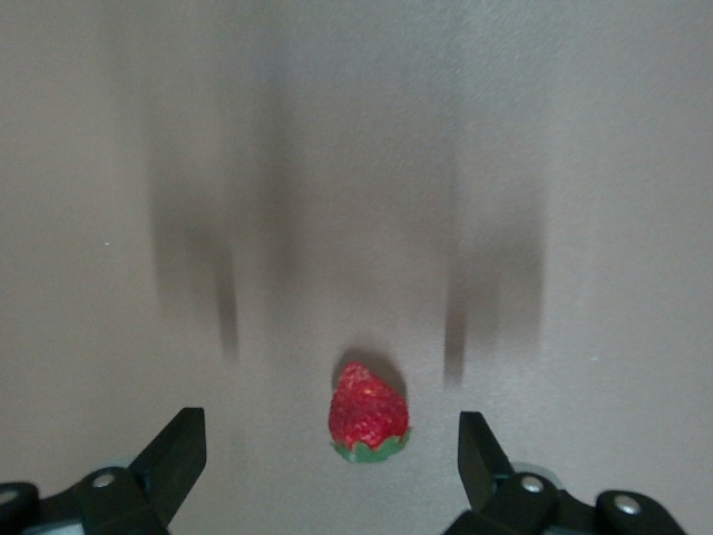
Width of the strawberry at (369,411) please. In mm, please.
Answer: 30 millimetres
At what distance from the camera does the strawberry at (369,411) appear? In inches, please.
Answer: Somewhere near 6.1 inches.
